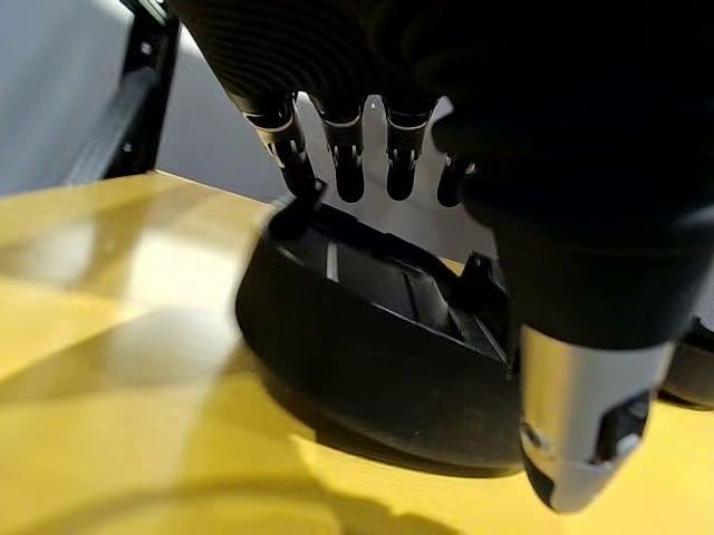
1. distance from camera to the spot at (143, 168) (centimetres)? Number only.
52.3
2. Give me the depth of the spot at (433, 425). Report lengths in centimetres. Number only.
13.1
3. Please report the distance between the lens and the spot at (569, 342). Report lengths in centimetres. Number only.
6.1
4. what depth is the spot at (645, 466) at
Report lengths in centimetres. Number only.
20.4
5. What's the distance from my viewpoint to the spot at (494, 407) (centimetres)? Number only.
13.2
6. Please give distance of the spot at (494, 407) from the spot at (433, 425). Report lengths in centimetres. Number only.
2.4
